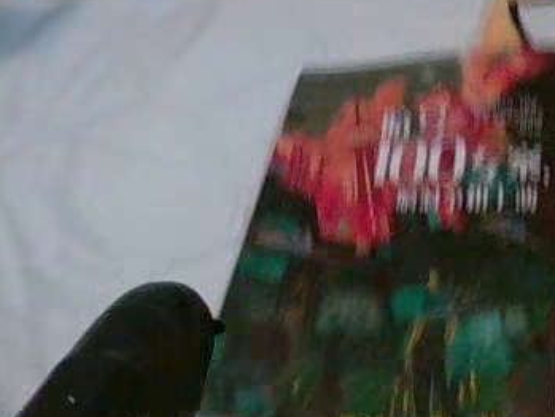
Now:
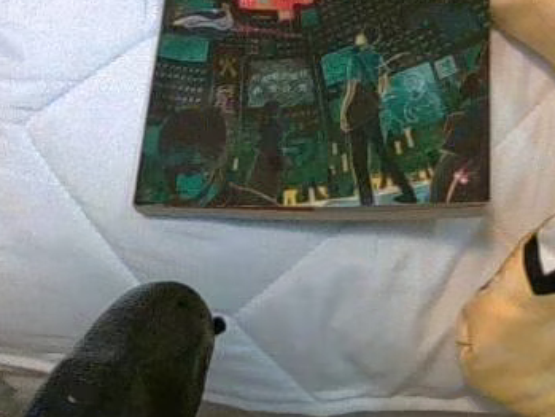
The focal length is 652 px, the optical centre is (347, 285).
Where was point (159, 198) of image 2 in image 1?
[216, 406]
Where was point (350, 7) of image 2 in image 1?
[426, 249]
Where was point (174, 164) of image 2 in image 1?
[235, 376]
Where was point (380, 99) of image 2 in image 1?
[447, 341]
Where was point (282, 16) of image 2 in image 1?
[359, 248]
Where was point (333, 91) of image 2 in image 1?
[400, 326]
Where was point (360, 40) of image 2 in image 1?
[432, 282]
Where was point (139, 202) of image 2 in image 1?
hidden
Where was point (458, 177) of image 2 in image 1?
out of view
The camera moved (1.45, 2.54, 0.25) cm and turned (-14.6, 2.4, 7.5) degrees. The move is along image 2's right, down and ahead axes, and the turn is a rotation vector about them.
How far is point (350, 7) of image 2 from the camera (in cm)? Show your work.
In image 1: (426, 249)
Lens distortion: small
Corrected for the turn = (426, 249) rotated by (14.6, -2.4, -7.5) degrees = (385, 68)
Parallax in y = 68 - 7 = 61 px
Pixels from centre = 68 - 285 = -217 px
Depth = (focal length · move down - pixels from centre · move ahead) / parallax = (652 · 2.54 - (-217) · 0.25) / 61 = (1656.08 - (-54.25)) / 61 = 1710.33 / 61 = 28.0 cm
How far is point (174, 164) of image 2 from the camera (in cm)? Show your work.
In image 1: (235, 376)
Lens distortion: small
Corrected for the turn = (235, 376) rotated by (14.6, -2.4, -7.5) degrees = (209, 225)
Parallax in y = 225 - 164 = 61 px
Pixels from centre = 225 - 285 = -60 px
Depth = (focal length · move down - pixels from centre · move ahead) / parallax = (652 · 2.54 - (-60) · 0.25) / 61 = (1656.08 - (-15)) / 61 = 1671.08 / 61 = 27.4 cm
